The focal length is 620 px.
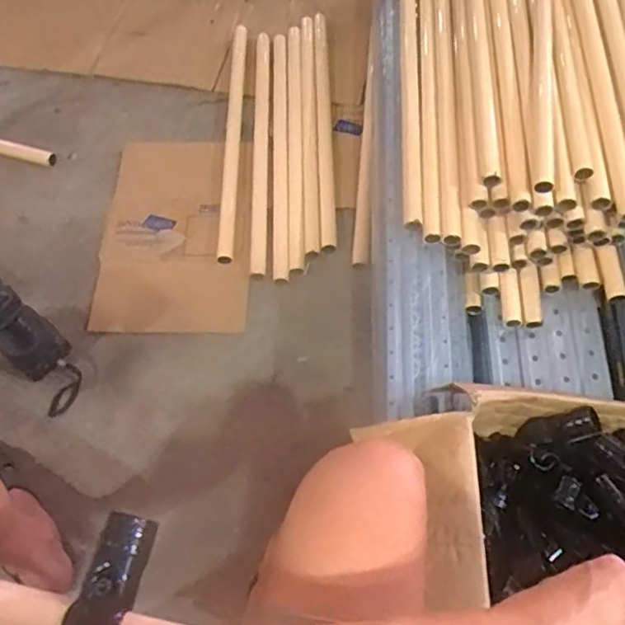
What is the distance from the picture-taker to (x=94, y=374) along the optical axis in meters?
0.95

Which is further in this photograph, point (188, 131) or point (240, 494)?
point (188, 131)

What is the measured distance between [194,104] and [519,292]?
74.0 cm

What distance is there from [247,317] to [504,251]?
41.6 centimetres

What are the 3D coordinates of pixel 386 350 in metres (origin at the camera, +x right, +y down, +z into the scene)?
(0.097, 0.051, 0.811)

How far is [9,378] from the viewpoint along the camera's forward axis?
939 mm

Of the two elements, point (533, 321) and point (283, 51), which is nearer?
point (533, 321)

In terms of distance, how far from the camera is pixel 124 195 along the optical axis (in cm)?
108.6

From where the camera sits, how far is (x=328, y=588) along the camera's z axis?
1.225 ft

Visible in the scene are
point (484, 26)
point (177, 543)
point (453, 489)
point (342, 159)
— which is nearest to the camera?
point (453, 489)

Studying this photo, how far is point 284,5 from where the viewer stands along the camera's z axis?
1332mm

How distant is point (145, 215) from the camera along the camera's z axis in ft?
3.64

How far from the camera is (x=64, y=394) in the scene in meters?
0.94

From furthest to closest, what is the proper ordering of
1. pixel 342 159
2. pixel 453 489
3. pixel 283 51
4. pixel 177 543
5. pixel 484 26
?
pixel 283 51 → pixel 342 159 → pixel 484 26 → pixel 177 543 → pixel 453 489

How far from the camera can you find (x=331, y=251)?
3.435 feet

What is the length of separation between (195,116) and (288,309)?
0.49 m

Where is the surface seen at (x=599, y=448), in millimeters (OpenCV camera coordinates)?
(317, 150, 678)

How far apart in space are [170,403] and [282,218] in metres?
0.37

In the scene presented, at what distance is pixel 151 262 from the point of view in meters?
1.04

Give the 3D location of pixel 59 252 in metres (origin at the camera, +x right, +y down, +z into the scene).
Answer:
(-0.427, -0.101, 1.038)

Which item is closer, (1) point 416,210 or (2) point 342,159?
(1) point 416,210

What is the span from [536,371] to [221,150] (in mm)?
705

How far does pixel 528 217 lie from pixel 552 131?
133mm
